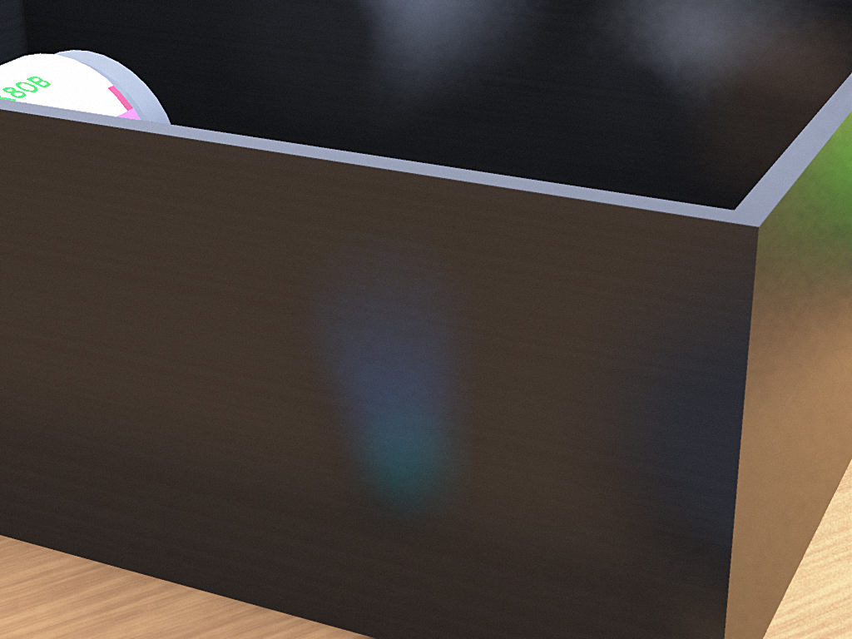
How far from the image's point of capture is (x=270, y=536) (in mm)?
412

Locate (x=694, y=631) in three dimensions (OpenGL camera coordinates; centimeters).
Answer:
(5.8, -6.8, -37.0)

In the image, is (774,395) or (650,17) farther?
(650,17)

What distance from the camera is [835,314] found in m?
0.424

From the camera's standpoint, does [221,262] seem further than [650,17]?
No

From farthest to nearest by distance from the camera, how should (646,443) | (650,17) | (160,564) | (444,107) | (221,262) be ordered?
(444,107)
(650,17)
(160,564)
(221,262)
(646,443)

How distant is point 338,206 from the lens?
36.8 cm

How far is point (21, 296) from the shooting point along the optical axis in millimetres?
418

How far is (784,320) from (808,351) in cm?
3.5

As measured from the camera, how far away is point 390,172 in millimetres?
359

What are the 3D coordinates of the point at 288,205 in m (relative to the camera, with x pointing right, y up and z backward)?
(-0.030, 0.025, -0.373)

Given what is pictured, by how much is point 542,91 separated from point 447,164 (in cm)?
5.0

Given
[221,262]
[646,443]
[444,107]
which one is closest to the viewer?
[646,443]

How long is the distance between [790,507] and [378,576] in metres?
0.101

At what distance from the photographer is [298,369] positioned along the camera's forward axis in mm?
389

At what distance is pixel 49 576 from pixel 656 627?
6.29 inches

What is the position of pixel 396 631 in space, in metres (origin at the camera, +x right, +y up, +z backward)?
(-0.007, -0.075, -0.407)

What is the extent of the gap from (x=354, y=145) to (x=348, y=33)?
0.144 feet

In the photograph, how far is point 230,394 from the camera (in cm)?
40.1

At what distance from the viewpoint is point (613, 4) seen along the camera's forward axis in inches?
23.34

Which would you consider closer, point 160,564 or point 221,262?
point 221,262

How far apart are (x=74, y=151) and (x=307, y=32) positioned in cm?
26.9

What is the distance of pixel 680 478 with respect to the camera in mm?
357
